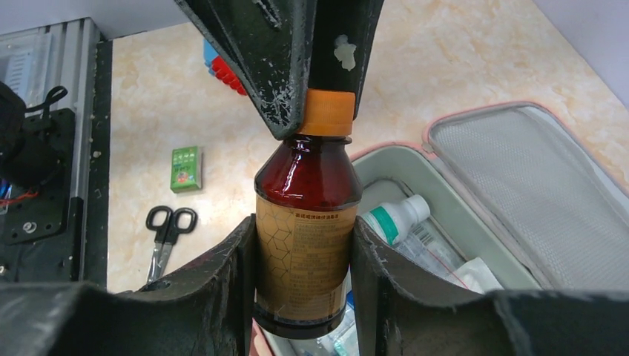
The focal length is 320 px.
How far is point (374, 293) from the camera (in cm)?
9.1
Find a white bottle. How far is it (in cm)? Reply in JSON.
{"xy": [392, 219], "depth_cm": 33.0}
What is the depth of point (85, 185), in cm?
43.6
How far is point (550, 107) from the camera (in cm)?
43.8
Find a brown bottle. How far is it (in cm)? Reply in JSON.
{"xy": [308, 188], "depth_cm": 11.3}
